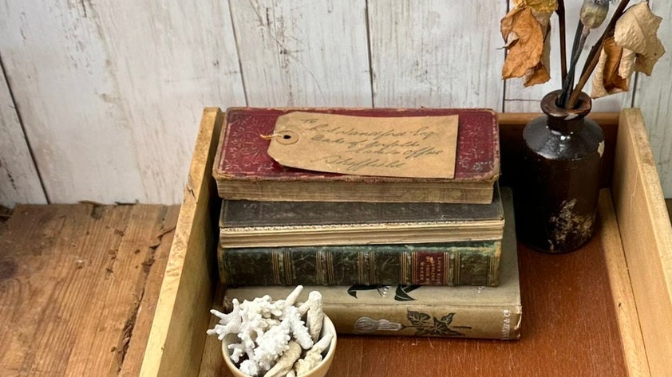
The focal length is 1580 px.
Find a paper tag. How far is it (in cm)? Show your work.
Pixel: (366, 144)
Endpoints: (270, 140), (456, 147)
Apparent size = √((456 − 270)² + (147 − 140)²) = 186 px
Actual size ≈ 11.3 cm
Distance = focal length × actual size ÷ apparent size = 1580 × 11.3 ÷ 186 = 96.0 cm
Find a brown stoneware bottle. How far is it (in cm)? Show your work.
Pixel: (559, 177)
Endpoints: (551, 252), (560, 91)
Apparent size = √((560 − 551)² + (252 − 91)²) = 161 px
Actual size ≈ 10.0 cm
Distance = focal length × actual size ÷ apparent size = 1580 × 10.0 ÷ 161 = 98.1 cm
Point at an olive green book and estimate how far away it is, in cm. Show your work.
Pixel: (424, 302)
Endpoints: (228, 298), (519, 298)
Apparent size = 519 − 228 = 291 px
Actual size ≈ 17.5 cm
Distance = focal length × actual size ÷ apparent size = 1580 × 17.5 ÷ 291 = 95.0 cm
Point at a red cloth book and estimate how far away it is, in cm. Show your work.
Pixel: (306, 184)
Endpoints: (213, 163), (499, 163)
Apparent size = 499 − 213 = 286 px
Actual size ≈ 17.0 cm
Distance = focal length × actual size ÷ apparent size = 1580 × 17.0 ÷ 286 = 93.9 cm
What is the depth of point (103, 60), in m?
1.02
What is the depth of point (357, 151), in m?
0.95
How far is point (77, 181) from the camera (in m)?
1.09
